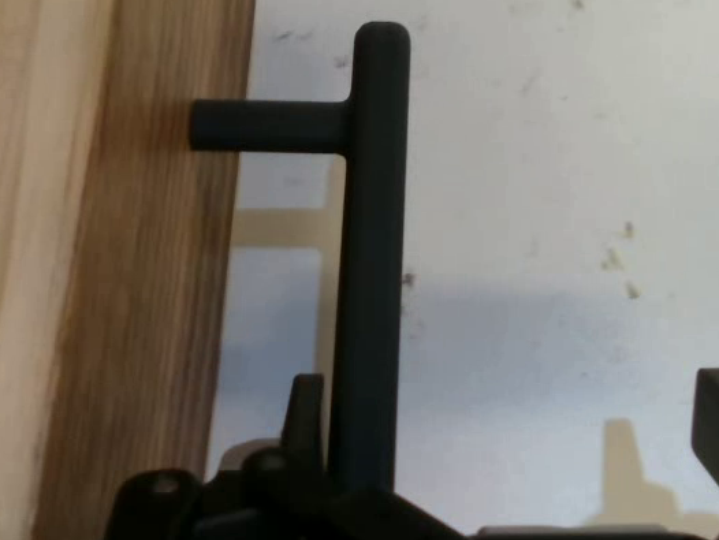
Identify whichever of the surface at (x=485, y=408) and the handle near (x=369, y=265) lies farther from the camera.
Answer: the surface at (x=485, y=408)
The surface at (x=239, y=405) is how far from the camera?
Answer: 25.3 centimeters
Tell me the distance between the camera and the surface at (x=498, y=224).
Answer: 26.3 centimeters
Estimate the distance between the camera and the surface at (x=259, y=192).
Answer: 27.5 centimeters
